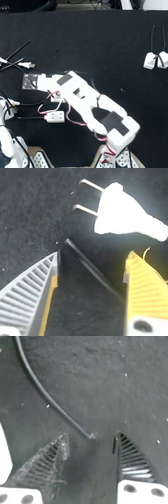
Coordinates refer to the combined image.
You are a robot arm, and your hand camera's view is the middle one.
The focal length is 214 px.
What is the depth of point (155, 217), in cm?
11.2
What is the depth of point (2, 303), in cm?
8.6
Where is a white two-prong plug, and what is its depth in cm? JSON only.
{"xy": [125, 215], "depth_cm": 11.0}
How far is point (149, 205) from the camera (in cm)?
11.0
